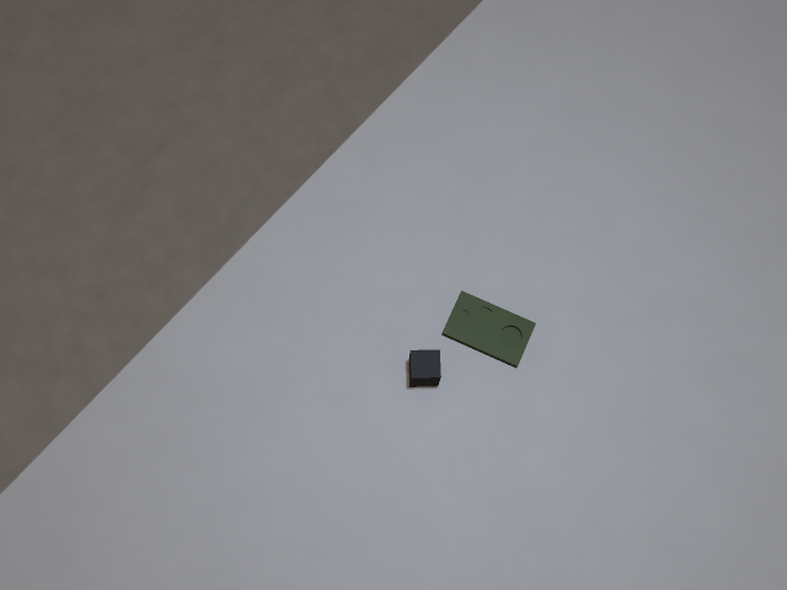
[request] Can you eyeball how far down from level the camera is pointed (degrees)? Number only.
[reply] 72
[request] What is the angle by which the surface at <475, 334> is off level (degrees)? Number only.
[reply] 0
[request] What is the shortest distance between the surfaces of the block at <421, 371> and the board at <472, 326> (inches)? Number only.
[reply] 1.0
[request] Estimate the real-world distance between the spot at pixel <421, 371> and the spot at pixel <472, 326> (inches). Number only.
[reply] 3.4
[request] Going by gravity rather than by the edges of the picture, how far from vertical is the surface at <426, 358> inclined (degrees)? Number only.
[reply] 90
